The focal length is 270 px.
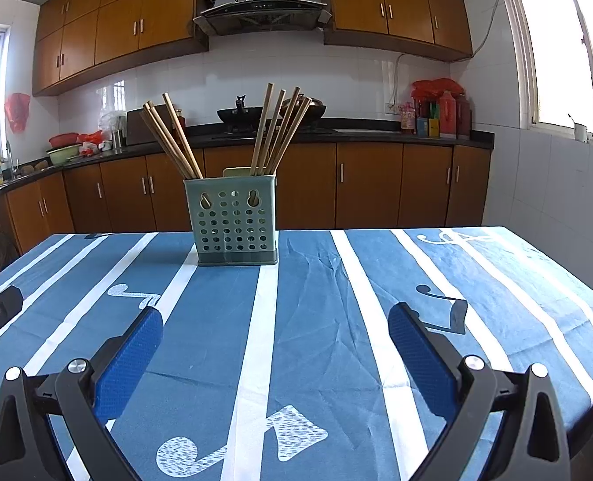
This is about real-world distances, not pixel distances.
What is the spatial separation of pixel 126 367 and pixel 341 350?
0.743 ft

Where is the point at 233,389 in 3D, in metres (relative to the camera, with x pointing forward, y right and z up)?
(0.217, -0.055, -0.137)

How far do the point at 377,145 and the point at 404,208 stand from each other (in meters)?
0.437

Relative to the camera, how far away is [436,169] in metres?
1.526

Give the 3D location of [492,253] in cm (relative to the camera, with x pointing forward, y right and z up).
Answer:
(44.8, 40.1, -3.0)

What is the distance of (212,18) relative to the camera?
48.26 inches

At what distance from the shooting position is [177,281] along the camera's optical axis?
37.5cm

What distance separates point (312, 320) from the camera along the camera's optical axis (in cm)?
30.9

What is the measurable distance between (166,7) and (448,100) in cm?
204.8

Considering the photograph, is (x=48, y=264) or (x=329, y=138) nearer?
(x=48, y=264)

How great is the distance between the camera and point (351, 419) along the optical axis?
188 mm

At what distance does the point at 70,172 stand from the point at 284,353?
2014mm

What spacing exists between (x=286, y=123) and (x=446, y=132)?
1818mm

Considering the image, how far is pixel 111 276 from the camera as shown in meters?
0.372

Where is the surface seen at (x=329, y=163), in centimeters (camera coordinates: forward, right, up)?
(149.5, 19.0, 43.7)

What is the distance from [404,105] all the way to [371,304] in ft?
6.639

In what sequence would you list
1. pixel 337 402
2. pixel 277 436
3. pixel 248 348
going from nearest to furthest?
pixel 277 436
pixel 337 402
pixel 248 348

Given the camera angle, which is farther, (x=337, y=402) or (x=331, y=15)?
(x=331, y=15)

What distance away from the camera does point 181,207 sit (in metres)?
1.546

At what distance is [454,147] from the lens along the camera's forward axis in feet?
4.822

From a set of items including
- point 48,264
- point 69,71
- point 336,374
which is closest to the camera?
point 336,374

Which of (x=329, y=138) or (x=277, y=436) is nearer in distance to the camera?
(x=277, y=436)

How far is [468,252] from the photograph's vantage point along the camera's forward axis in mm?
453
